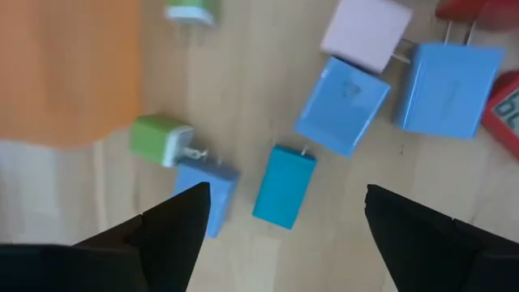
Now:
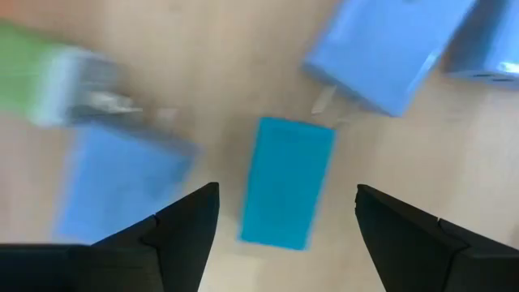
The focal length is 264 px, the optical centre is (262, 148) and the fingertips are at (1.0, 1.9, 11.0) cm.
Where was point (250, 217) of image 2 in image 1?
[261, 204]
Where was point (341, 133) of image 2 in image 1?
[321, 163]
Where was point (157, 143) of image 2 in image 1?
[217, 173]
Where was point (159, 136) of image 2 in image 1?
[216, 168]
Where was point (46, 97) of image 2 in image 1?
[166, 153]
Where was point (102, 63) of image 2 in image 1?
[189, 131]
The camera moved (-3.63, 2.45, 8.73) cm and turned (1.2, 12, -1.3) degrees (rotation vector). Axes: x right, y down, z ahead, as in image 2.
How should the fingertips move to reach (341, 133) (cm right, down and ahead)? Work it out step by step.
Same point in image 1: (321, 163)
Lens distortion: small
Without the rotation = (321, 163) rotated by (-1.2, -12, 1.3) degrees = (264, 169)
Parallax in x = 264 - 341 = -77 px
Pixels from centre = 264 - 262 = 2 px
Depth = (focal length * move right - pixels from centre * move ahead) / parallax = (264 * (-3.63) - 2 * 8.73) / (-77) = (-958.32 - 17.46) / (-77) = -975.78 / (-77) = 12.7 cm
Right of the camera = (x - centre x) * depth / focal length = (341 - 262) * 12.7 / 264 = 3.8 cm
Down from the camera = (y - centre y) * depth / focal length = (133 - 148) * 12.7 / 264 = -0.7 cm
From the fingertips = (right, down, depth) - fingertips = (3.8, -0.7, 12.7) - (1.0, 1.9, 11.0) = (2.8, -2.6, 1.7) cm
Between the fingers? no
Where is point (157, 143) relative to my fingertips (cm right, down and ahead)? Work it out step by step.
Same point in image 1: (217, 173)
Lens distortion: small
Without the rotation = (217, 173) rotated by (-1.2, -12, 1.3) degrees = (156, 179)
Parallax in y = 179 - 143 = 36 px
Pixels from centre = 179 - 148 = 31 px
Depth = (focal length * move down - pixels from centre * move ahead) / parallax = (264 * 2.45 - 31 * 8.73) / 36 = (646.8 - 270.63) / 36 = 376.17 / 36 = 10.4 cm
Right of the camera = (x - centre x) * depth / focal length = (157 - 262) * 10.4 / 264 = -4.1 cm
Down from the camera = (y - centre y) * depth / focal length = (143 - 148) * 10.4 / 264 = -0.2 cm
From the fingertips = (right, down, depth) - fingertips = (-4.1, -0.2, 10.4) - (1.0, 1.9, 11.0) = (-5.1, -2.1, -0.6) cm
Between the fingers? no
